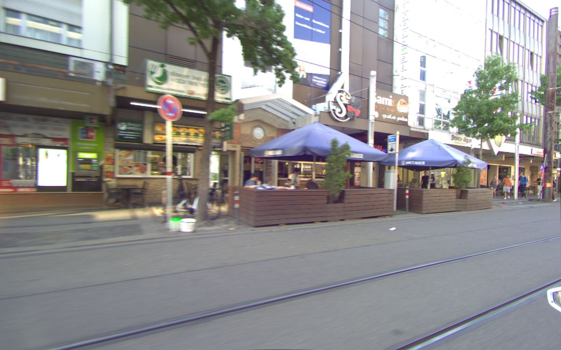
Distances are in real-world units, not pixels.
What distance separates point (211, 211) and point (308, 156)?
20.3 feet

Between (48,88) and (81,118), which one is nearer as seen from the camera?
(48,88)

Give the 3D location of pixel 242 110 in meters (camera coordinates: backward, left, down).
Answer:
(-13.04, 1.85, -2.89)

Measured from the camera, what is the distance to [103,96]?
8.39 metres

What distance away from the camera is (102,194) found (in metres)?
10.6

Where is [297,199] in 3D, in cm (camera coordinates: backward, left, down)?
(-856, -43, 65)

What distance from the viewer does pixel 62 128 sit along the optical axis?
32.5 feet

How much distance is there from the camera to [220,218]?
8975mm

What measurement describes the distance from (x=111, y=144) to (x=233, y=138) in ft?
15.5

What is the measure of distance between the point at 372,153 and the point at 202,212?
6.31m

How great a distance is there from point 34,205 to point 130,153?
3.29 m

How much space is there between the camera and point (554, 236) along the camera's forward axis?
7.68 meters

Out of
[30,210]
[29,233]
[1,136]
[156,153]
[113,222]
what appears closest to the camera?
[29,233]

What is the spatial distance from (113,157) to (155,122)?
199cm

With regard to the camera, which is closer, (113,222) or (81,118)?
(113,222)

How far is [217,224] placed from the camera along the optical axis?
7916mm

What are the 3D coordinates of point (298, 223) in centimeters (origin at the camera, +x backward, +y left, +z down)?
(-832, -45, 130)

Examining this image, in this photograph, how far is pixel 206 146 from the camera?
8.20 m

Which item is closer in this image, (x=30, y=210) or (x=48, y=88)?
(x=48, y=88)

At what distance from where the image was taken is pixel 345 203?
960 centimetres

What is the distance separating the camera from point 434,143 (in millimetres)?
14444

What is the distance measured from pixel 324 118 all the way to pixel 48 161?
1029cm

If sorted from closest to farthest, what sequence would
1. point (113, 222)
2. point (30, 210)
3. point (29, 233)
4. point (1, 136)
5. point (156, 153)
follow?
point (29, 233) → point (113, 222) → point (30, 210) → point (1, 136) → point (156, 153)
